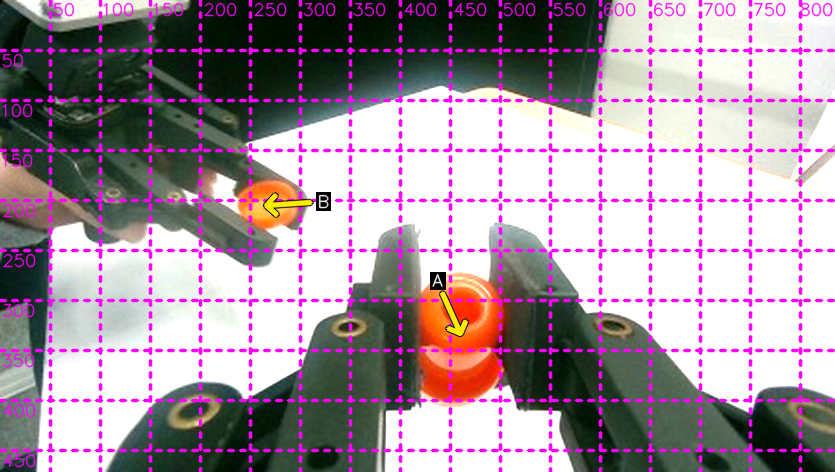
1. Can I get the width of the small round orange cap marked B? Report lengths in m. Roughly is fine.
0.03
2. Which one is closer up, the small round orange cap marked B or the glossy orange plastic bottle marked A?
glossy orange plastic bottle
